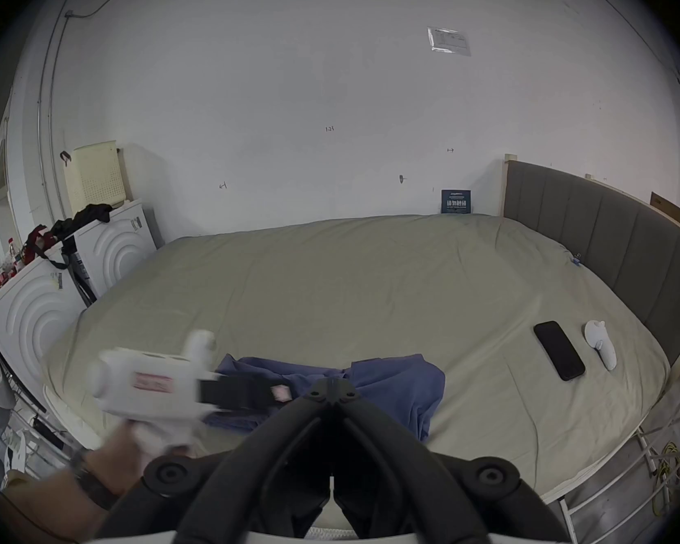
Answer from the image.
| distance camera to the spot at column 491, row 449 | 8in |
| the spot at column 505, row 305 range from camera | 18in |
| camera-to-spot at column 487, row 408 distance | 11in |
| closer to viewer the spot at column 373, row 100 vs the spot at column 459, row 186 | The spot at column 373, row 100 |
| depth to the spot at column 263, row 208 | 48in |
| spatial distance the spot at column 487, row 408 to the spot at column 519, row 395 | 3in |
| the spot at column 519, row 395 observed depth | 11in |
